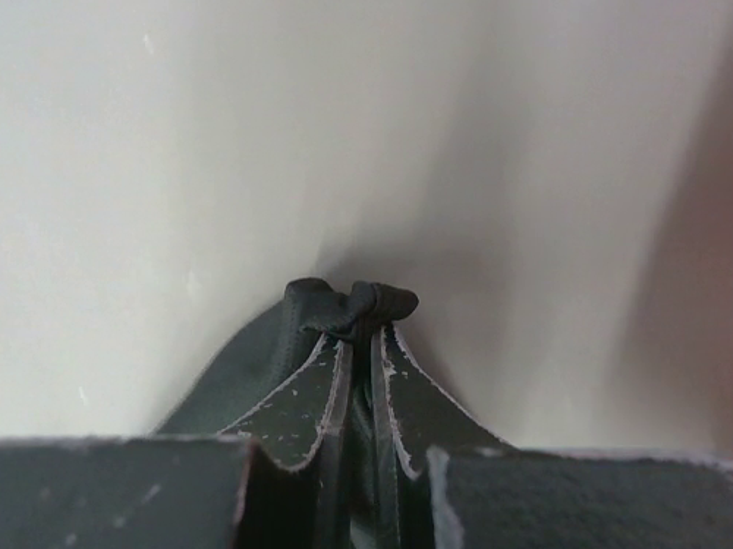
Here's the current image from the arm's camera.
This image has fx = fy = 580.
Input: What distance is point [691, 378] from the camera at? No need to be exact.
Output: 143 mm
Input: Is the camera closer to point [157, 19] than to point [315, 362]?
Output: no
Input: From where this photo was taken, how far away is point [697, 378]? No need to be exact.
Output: 142 mm
